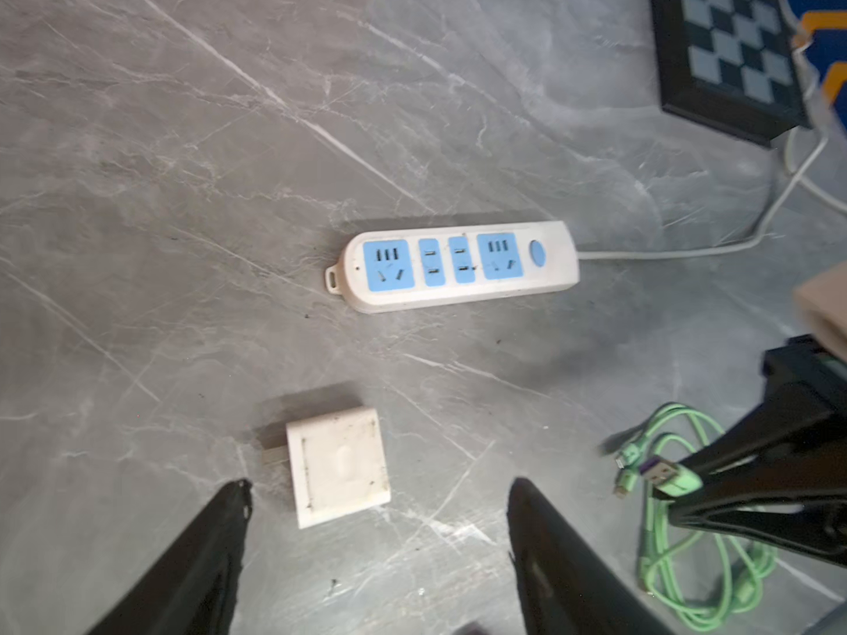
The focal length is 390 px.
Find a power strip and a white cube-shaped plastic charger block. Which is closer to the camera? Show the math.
Power strip: at (398, 270), depth ≈ 27.5 cm
White cube-shaped plastic charger block: at (335, 449), depth ≈ 23.3 cm
Comparison: 23.3 < 27.5
Closer to the camera: white cube-shaped plastic charger block
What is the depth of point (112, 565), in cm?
21.9
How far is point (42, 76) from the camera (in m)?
0.277
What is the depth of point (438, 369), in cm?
29.4
